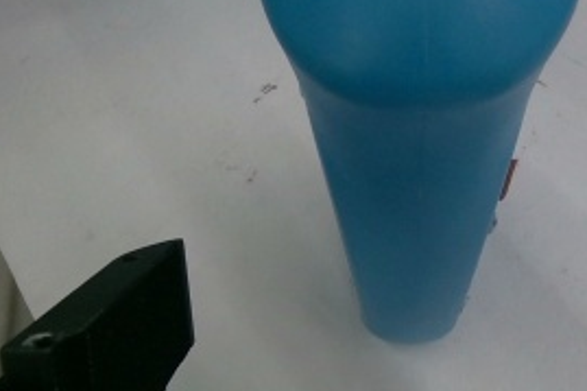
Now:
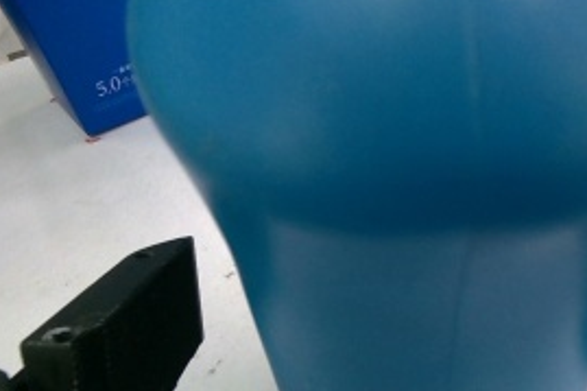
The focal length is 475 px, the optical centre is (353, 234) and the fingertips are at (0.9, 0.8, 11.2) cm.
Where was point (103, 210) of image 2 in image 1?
[133, 34]
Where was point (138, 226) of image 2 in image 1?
[168, 52]
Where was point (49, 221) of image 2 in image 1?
[84, 44]
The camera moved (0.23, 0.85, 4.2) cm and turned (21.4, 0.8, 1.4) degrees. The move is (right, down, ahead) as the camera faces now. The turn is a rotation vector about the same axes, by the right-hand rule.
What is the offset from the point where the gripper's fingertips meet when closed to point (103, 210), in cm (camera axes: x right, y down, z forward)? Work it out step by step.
Match in image 1: (133, 34)
Lens distortion: small
With the camera's turn undone = (133, 34) rotated by (-21.4, -0.8, -1.4) degrees = (140, 226)
Shift in x = 140 - 103 = 37 px
Pixels from centre = 140 - 353 = -213 px
Depth = (focal length · move right - pixels from centre · move ahead) / shift = (475 · 0.23 - (-213) · 4.2) / 37 = (109.25 - (-894.6)) / 37 = 1003.85 / 37 = 27.1 cm
Right of the camera = (x - centre x) · depth / focal length = (103 - 353) · 27.1 / 475 = -14.3 cm
Down from the camera = (y - centre y) · depth / focal length = (210 - 234) · 27.1 / 475 = -1.4 cm
From the fingertips = (right, down, depth) - fingertips = (-14.3, -1.4, 27.1) - (0.9, 0.8, 11.2) = (-15.2, -2.2, 15.9) cm
Between the fingers? no
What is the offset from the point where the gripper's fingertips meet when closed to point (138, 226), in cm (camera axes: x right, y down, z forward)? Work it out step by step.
Match in image 1: (168, 52)
Lens distortion: small
With the camera's turn undone = (168, 52) rotated by (-21.4, -0.8, -1.4) degrees = (171, 241)
Shift in x = 171 - 138 = 33 px
Pixels from centre = 171 - 353 = -182 px
Depth = (focal length · move right - pixels from centre · move ahead) / shift = (475 · 0.23 - (-182) · 4.2) / 33 = (109.25 - (-764.4)) / 33 = 873.65 / 33 = 26.5 cm
Right of the camera = (x - centre x) · depth / focal length = (138 - 353) · 26.5 / 475 = -12.0 cm
Down from the camera = (y - centre y) · depth / focal length = (226 - 234) · 26.5 / 475 = -0.4 cm
From the fingertips = (right, down, depth) - fingertips = (-12.0, -0.4, 26.5) - (0.9, 0.8, 11.2) = (-12.9, -1.2, 15.3) cm
Between the fingers? no
